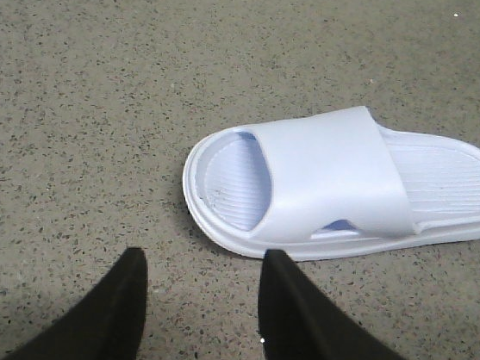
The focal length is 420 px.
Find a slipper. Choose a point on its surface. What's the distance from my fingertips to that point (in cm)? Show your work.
Where the fingertips would meet: at (205, 278), depth ≈ 11.6 cm
Slipper: at (328, 185), depth ≈ 24.6 cm
Ahead = object depth - fingertip depth = 24.6 - 11.6 = 13.0 cm
Right of the fingertips ≈ 7.1 cm
Down from the fingertips ≈ -1.7 cm
Straight-line distance = sqrt(ahead^2 + right^2 + down^2) = sqrt(13.0^2 + 7.1^2 + (-1.7)^2) = 14.9 cm
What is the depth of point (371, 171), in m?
0.250
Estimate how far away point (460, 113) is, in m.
0.386
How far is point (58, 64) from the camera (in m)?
0.323
